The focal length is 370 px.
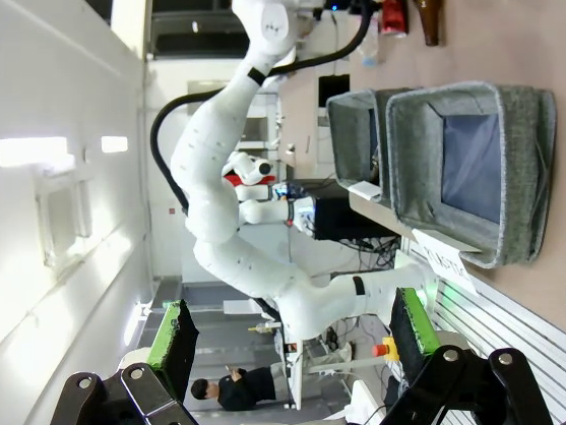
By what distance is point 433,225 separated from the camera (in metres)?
0.579

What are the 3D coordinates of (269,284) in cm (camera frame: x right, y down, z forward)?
(-3.0, 16.3, 83.0)

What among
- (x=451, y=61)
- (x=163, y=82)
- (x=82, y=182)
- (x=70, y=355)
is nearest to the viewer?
(x=451, y=61)

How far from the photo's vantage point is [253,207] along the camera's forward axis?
1.945 m

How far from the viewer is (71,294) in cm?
268.5

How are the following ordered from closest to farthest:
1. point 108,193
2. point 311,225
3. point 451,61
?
1. point 451,61
2. point 311,225
3. point 108,193

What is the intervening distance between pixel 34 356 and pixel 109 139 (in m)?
2.625

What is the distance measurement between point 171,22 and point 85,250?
3603mm

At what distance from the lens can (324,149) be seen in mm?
2039

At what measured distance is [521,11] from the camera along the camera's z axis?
363 millimetres

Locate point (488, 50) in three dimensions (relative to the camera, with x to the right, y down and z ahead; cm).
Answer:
(29.9, -23.7, 44.5)

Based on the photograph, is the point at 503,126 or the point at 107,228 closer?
the point at 503,126

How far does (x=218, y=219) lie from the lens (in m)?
0.671

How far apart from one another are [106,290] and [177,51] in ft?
11.765

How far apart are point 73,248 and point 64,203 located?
40.0 cm

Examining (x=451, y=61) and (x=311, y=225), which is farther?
(x=311, y=225)

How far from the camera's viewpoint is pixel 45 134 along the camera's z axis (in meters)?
2.411

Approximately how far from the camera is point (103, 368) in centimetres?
308.5

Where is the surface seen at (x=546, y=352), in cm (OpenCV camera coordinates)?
(37.2, 19.7, 40.1)

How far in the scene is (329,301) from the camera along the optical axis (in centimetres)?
88.5

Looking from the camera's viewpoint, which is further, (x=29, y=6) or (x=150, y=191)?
(x=150, y=191)

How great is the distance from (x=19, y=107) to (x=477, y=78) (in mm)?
2664

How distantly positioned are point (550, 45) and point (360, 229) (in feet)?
5.089
